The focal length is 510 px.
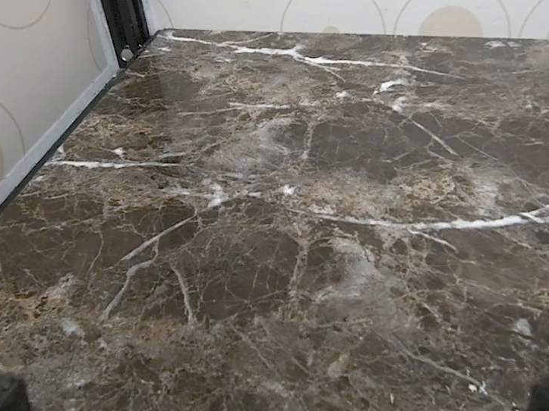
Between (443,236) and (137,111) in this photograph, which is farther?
(137,111)

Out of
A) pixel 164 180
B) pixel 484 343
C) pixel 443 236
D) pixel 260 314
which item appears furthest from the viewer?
pixel 164 180

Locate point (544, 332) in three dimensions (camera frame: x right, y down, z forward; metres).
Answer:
(0.118, 0.050, 0.234)

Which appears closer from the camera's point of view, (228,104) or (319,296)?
(319,296)

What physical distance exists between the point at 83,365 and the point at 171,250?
0.222ft

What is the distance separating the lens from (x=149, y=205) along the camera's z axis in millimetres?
310

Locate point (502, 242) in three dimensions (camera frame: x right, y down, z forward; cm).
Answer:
(11.8, 1.6, 26.9)

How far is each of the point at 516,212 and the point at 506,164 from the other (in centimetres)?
3.9

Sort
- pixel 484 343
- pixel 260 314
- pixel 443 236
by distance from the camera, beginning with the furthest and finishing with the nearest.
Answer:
pixel 443 236, pixel 260 314, pixel 484 343

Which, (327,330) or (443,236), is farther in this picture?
(443,236)

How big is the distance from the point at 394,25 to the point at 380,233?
262mm

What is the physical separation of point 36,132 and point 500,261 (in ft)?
1.200

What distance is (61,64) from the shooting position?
1.478 ft

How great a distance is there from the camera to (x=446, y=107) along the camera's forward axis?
13.95 inches

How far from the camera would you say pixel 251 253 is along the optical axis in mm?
279

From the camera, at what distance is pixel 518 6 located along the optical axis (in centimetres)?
43.3

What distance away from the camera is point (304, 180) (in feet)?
1.031

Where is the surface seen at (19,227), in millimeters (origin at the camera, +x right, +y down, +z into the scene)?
(-150, 10, 308)

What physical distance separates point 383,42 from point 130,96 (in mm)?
216

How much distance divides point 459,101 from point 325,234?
0.153 metres

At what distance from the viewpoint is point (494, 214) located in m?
0.281

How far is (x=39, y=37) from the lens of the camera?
0.419 m

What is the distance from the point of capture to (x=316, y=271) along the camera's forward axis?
26.7cm
